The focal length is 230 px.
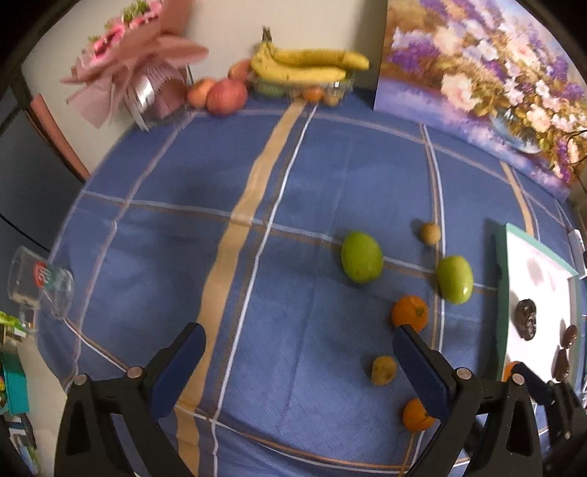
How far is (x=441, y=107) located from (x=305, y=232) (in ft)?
1.157

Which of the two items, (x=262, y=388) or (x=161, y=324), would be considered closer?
(x=262, y=388)

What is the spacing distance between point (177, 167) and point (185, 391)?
29.8cm

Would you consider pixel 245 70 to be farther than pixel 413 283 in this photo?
Yes

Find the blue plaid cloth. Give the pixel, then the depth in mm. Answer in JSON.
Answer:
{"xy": [312, 191], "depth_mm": 253}

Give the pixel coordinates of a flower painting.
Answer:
[484, 84]

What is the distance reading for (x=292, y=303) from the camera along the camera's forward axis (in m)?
0.206

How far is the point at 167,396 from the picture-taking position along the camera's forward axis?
62 millimetres

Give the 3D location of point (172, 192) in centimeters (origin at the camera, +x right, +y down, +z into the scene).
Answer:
(-16.8, -8.8, 26.4)

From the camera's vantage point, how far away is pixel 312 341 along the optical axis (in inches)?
7.56

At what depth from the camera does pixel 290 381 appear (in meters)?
0.179

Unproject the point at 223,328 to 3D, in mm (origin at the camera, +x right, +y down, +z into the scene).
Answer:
(-69, 67, 198)

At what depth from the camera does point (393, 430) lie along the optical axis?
0.497 feet

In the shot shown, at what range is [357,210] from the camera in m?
0.242

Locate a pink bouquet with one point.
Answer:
[136, 55]

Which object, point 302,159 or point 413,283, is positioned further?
point 302,159

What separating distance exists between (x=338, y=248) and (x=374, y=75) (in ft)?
1.342

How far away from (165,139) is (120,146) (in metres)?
0.151

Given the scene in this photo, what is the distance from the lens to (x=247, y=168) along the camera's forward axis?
0.271 meters

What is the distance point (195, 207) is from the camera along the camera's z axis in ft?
0.825
